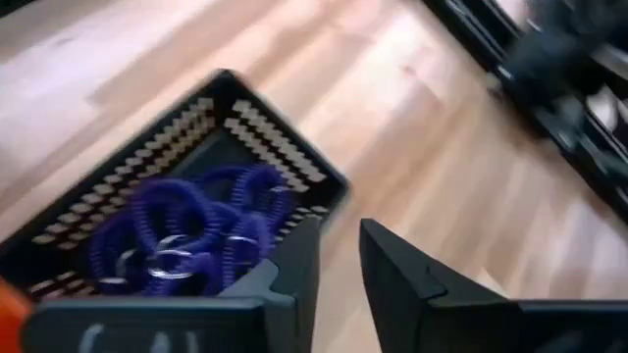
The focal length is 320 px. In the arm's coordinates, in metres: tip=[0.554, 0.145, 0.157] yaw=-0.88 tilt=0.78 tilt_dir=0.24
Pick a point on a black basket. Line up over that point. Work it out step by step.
Black basket: pixel (245, 127)
Spot straight below the gripper: (254, 265)
Offset right in the image ≈ -0.020 m
Offset up in the image ≈ 0.092 m
Image right, in the arm's axes = (cos(yaw), sin(yaw)) = (cos(-0.88), sin(-0.88)) = (0.637, -0.771)
Image up, in the arm's axes = (-sin(yaw), cos(yaw)) = (0.771, 0.637)
Move = offset right × image right + offset up × image up = -0.020 × (0.637, -0.771) + 0.092 × (0.771, 0.637) = (0.058, 0.074) m
Goal = tip + move = (0.554, 0.145) + (0.058, 0.074) = (0.612, 0.219) m
Length of the move = √(0.058² + 0.074²) = 0.094 m
Lined up already (within 0.02 m)? 0.094 ≥ 0.02, so no
